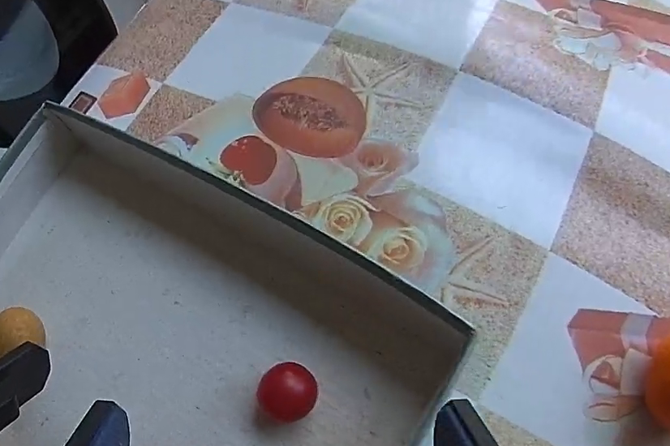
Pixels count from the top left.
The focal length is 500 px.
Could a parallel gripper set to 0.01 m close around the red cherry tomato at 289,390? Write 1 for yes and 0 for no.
0
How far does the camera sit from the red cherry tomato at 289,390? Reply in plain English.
The photo places the red cherry tomato at 289,390 at a depth of 0.159 m.
